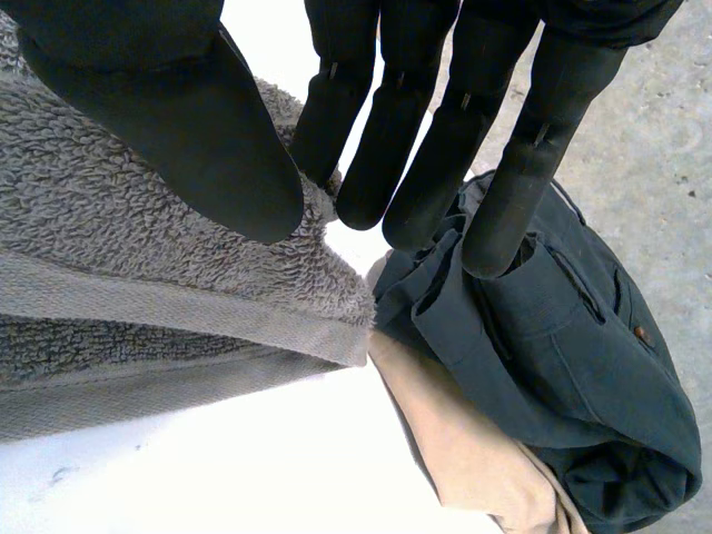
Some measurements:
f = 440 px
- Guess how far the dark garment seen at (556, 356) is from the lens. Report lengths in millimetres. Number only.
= 212
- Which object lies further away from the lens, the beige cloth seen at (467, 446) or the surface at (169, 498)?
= beige cloth seen at (467, 446)
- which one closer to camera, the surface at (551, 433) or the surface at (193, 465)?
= surface at (193, 465)
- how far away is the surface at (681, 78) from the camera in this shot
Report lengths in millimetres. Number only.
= 501
